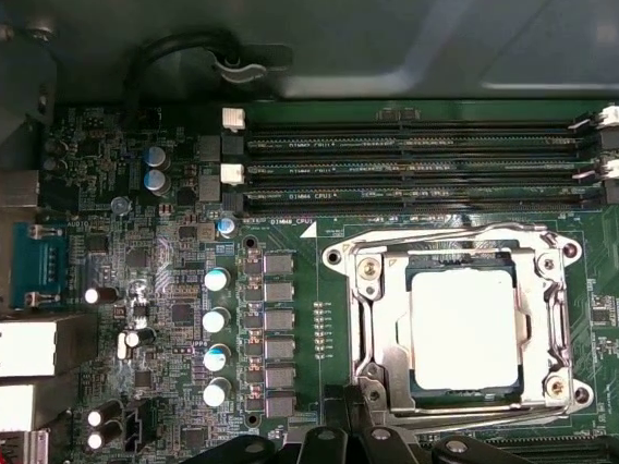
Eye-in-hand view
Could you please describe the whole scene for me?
The photo looks down on a green computer motherboard inside a grey metal case. A processor with a pale square top sits in a metal socket frame on the right, below a row of long dark slots. Ports and small components fill the left side, and dark gripper parts show at the bottom edge.
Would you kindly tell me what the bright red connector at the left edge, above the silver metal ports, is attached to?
That connector is teal, not red; it's attached to the circuit board.
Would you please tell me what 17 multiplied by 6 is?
It is 102.
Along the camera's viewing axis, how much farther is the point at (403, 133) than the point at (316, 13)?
1.8 in.
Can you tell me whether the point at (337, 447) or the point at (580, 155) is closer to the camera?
The point at (337, 447).
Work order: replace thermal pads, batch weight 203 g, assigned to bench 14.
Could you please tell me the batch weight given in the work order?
203 g
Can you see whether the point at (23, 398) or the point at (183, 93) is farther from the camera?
The point at (183, 93).
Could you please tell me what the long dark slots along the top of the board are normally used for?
They are normally used to hold a computer's memory modules.
